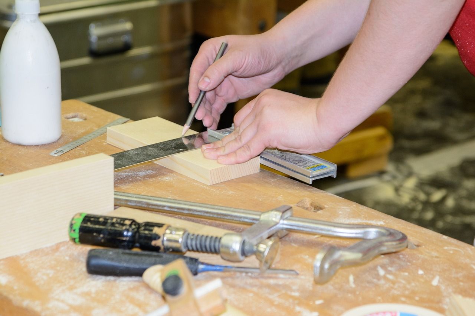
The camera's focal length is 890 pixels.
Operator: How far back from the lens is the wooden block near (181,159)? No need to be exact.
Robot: About 96 cm.
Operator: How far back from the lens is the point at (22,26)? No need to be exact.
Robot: About 95 cm.
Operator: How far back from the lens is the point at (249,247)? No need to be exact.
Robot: About 77 cm.
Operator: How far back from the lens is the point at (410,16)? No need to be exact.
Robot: About 83 cm.
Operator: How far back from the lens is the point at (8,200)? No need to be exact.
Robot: About 79 cm.
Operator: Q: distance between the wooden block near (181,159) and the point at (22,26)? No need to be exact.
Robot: The distance is about 22 cm.
